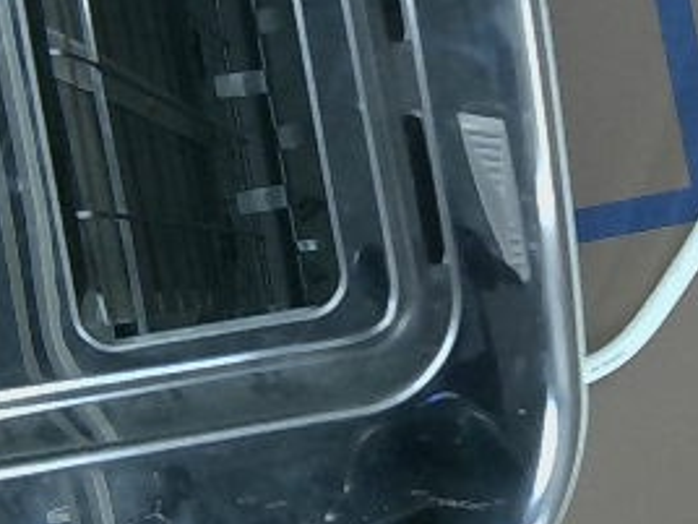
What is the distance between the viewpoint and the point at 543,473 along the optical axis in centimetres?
16.6

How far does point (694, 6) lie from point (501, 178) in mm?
203

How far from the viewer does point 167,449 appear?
170 mm

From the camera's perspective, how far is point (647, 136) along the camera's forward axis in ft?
1.128

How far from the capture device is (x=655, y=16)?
34.4 cm

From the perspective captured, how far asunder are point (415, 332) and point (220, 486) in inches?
1.34

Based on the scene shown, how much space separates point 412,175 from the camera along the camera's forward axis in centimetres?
16.8

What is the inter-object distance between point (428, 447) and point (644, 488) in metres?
0.196

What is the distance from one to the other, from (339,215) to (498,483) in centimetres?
4.3

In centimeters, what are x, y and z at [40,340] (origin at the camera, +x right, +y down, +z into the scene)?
(-4.2, 1.1, 17.2)

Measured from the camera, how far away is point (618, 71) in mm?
345

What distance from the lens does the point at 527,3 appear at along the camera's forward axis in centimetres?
16.6

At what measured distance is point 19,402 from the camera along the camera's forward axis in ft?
0.566

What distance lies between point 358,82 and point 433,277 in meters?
0.029

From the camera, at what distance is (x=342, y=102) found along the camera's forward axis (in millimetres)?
169

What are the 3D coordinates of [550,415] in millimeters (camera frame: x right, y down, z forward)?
(28, 21, 166)

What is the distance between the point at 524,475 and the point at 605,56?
207mm

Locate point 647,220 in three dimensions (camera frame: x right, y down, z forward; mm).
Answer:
(86, -12, 344)

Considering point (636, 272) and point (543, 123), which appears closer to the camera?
point (543, 123)
